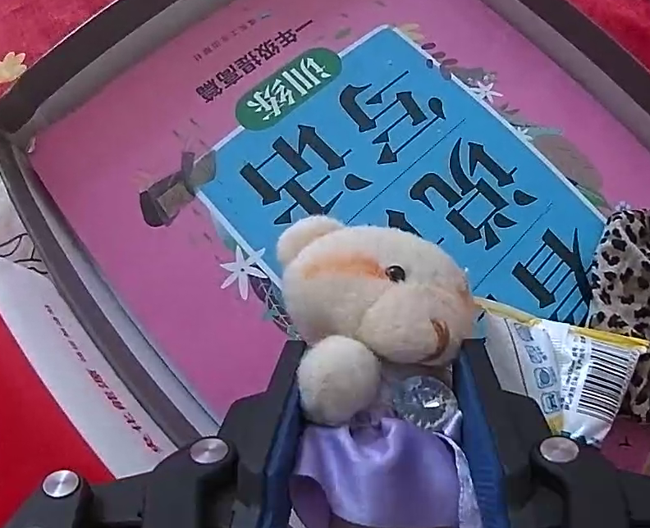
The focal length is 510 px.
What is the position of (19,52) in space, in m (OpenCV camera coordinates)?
(-0.165, -0.105, 0.213)

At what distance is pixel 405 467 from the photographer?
96 mm

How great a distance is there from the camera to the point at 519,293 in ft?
0.593

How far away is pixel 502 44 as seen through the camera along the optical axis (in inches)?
8.23

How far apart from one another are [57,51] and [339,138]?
12.7cm

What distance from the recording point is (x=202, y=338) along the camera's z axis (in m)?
0.177

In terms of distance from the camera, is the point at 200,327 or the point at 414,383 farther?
the point at 200,327

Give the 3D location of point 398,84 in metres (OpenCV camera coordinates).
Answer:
(0.030, -0.076, 0.203)

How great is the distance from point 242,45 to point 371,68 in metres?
0.058

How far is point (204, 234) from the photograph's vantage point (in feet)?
0.612

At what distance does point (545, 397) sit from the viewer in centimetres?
13.9

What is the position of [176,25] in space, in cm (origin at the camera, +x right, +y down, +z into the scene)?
(-7.0, -10.5, 20.3)

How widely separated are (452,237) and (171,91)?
5.16 inches

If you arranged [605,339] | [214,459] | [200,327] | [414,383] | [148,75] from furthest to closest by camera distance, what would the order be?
[148,75] → [200,327] → [605,339] → [414,383] → [214,459]

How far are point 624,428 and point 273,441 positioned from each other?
0.499 feet

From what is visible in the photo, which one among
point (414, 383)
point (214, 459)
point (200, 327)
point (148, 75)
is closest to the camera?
point (214, 459)

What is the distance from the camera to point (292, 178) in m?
0.192

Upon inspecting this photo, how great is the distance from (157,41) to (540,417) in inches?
8.20

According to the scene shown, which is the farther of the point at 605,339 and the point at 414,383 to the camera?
the point at 605,339

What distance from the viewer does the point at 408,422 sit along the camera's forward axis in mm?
105

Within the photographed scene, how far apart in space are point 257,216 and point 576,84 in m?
0.158

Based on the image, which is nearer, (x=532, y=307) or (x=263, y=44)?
(x=532, y=307)

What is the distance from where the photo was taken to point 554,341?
149 mm
